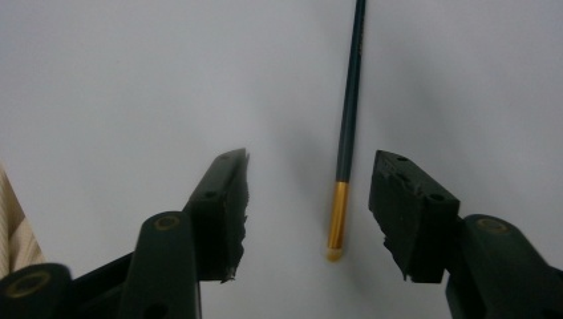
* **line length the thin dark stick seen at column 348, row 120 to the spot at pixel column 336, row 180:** 3.4 cm.
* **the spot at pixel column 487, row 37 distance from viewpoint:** 15.8 cm.
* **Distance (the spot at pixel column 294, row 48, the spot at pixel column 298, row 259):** 12.2 cm.
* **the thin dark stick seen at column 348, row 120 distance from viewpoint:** 16.1 cm.
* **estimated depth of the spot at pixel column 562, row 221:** 14.8 cm.
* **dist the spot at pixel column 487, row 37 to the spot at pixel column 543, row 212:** 9.7 cm.
